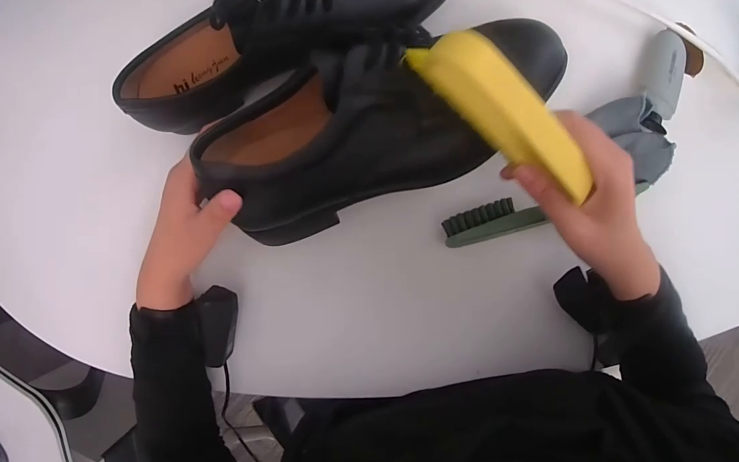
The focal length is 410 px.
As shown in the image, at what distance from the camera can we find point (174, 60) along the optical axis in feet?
0.971

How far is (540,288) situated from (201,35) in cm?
35.6

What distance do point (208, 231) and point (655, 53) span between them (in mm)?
438

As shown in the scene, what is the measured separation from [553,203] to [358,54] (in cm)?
15.1

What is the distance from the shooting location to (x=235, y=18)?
8.91 inches

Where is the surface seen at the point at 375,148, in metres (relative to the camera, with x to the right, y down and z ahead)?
(0.004, -0.054, 0.264)

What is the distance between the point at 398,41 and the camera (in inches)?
9.26

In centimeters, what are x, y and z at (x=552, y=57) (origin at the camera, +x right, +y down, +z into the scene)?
(14.3, -13.0, 27.0)

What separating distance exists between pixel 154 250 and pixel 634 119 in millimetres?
424

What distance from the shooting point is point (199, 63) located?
0.299 metres

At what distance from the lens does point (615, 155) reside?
0.216 m

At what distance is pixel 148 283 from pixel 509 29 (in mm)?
342

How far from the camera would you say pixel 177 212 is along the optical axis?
0.267 meters

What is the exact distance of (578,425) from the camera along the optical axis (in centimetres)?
19.2

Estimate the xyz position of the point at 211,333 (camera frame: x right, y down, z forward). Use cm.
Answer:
(-13.4, 9.0, 32.4)

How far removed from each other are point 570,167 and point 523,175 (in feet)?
0.112

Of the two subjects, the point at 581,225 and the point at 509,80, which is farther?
the point at 581,225

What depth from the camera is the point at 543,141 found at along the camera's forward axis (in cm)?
20.4

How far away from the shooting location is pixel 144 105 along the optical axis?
0.254 metres
